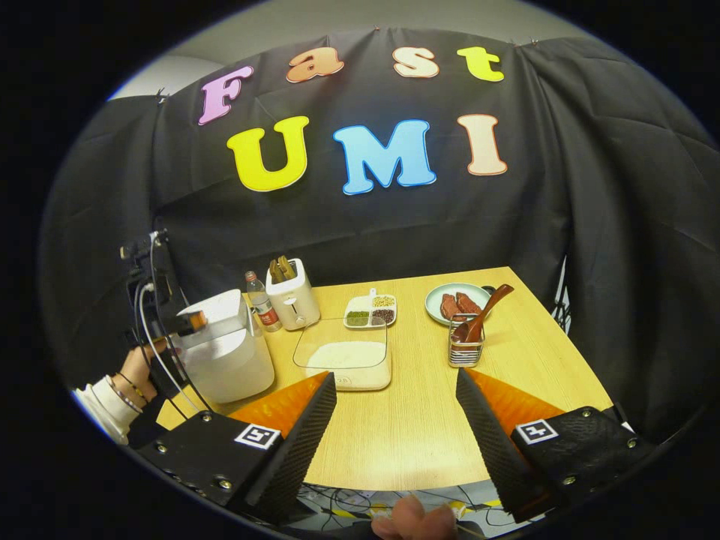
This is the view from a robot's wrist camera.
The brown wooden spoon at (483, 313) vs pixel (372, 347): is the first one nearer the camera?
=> Yes.
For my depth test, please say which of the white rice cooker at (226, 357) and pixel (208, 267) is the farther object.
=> Pixel (208, 267).
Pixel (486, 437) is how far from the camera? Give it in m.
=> 0.071 metres.
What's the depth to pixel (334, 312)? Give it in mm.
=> 771 millimetres.
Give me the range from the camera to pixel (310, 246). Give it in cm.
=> 94.0 centimetres.
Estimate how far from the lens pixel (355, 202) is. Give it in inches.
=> 33.9 inches.
